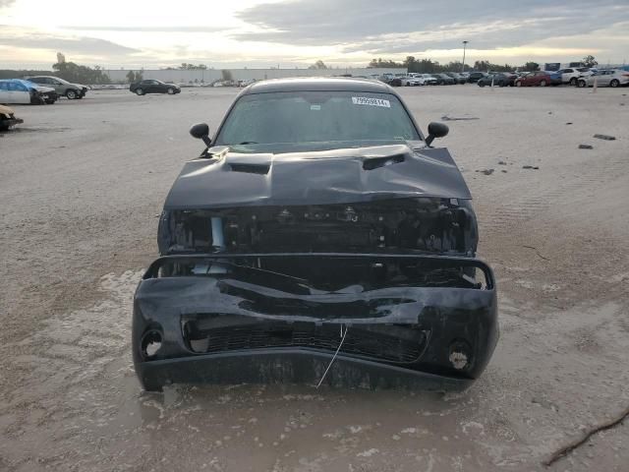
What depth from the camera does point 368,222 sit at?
3064mm

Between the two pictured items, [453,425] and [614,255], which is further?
[614,255]

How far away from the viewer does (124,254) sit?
5.66 metres

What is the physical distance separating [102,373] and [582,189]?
285 inches

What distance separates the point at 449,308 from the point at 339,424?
85 centimetres

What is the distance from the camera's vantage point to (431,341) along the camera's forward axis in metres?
2.69

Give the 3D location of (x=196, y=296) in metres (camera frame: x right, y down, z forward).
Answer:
(-0.58, 0.30, 2.75)

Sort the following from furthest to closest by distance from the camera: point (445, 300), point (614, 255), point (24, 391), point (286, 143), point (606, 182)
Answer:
point (606, 182)
point (614, 255)
point (286, 143)
point (24, 391)
point (445, 300)

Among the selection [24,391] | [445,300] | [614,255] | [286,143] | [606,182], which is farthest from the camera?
[606,182]

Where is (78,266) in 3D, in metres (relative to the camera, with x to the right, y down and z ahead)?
(-2.26, 0.30, 5.32)

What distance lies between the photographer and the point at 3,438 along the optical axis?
283 cm

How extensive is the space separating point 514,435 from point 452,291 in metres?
0.81

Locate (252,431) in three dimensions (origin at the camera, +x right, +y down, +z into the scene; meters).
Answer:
(-0.32, 1.00, 2.84)

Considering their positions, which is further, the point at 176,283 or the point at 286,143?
the point at 286,143

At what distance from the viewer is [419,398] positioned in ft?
10.2

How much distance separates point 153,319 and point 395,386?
48.6 inches

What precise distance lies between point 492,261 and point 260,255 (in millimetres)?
3250

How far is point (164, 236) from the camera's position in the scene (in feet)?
10.1

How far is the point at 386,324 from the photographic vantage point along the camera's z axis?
8.81ft

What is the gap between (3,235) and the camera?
6270mm

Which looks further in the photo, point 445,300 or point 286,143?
point 286,143

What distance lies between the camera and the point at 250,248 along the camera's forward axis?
122 inches

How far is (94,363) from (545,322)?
317 cm
